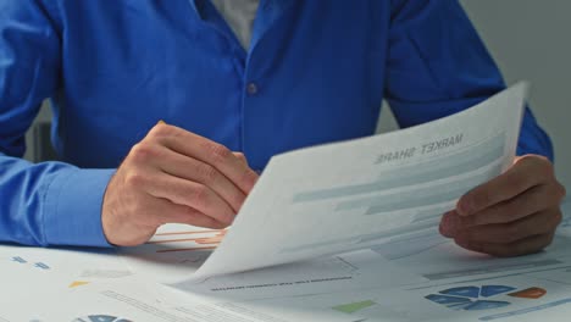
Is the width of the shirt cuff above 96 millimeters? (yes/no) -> No
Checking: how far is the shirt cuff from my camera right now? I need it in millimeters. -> 1024 millimeters
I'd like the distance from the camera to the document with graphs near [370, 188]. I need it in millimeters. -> 889 millimeters
